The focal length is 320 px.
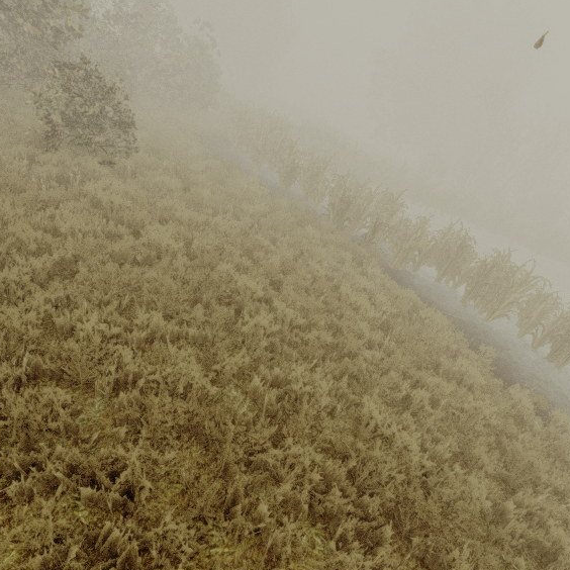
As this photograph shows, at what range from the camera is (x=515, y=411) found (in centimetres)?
566

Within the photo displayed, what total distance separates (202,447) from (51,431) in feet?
5.06

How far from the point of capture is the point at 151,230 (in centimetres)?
628

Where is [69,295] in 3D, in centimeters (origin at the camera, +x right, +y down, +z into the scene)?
(-316, 16, 491)

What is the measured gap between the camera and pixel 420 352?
237 inches

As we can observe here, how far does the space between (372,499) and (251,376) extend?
2.14 metres

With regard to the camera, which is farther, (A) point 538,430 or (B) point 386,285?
(B) point 386,285

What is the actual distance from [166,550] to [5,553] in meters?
1.22

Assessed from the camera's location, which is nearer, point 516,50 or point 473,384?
point 473,384

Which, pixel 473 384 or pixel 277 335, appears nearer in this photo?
pixel 277 335

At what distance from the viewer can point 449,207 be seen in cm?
2156

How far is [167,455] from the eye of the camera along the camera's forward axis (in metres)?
3.16

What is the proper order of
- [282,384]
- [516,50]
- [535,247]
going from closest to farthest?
1. [282,384]
2. [535,247]
3. [516,50]

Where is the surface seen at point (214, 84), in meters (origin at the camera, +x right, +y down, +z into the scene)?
(-4.55, -13.11, 21.37)

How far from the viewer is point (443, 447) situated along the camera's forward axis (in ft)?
14.2

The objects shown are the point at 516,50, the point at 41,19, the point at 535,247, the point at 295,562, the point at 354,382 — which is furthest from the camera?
the point at 516,50

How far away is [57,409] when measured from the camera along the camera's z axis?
11.5 feet

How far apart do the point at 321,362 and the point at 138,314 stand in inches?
117

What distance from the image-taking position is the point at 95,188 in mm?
7721

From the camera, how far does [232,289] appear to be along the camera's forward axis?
580 centimetres

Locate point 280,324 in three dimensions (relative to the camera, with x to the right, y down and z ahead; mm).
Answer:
(-68, 669, 5435)
